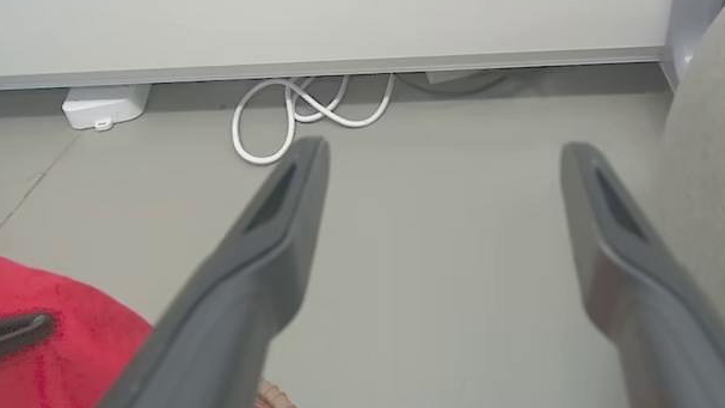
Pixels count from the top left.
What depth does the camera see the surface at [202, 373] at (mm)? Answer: 71
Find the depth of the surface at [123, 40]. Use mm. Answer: 695
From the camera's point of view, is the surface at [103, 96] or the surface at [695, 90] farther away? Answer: surface at [103, 96]
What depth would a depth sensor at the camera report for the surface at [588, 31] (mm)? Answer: 582
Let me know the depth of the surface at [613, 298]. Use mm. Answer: 77
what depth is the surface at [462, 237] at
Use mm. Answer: 568
